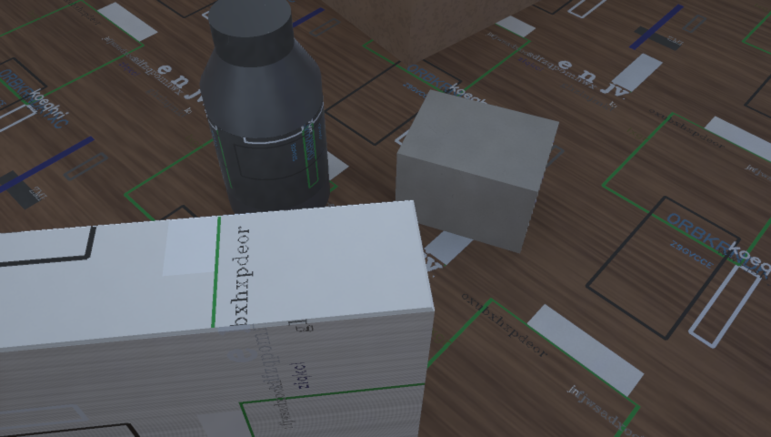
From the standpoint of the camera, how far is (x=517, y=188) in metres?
0.261

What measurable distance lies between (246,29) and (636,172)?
0.664ft

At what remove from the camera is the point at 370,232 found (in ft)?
0.583

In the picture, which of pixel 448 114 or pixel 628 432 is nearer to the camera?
pixel 628 432

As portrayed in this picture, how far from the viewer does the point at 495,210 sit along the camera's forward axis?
0.904 feet

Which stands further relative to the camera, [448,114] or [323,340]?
[448,114]

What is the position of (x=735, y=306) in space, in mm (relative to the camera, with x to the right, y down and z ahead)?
(148, 37, 274)

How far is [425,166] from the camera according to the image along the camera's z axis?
27.1 cm

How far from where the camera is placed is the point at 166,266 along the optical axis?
170 mm

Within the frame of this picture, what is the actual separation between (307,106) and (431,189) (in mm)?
65

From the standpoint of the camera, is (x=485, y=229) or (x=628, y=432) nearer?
(x=628, y=432)

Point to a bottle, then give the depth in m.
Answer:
(265, 109), 0.244 m

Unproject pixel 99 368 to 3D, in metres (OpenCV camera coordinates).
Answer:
(-0.073, 0.038, 0.166)

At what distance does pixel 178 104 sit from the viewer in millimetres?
351

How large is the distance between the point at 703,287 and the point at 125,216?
261mm

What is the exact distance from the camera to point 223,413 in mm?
195

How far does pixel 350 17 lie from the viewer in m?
0.399

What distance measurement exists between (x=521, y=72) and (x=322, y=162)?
150mm
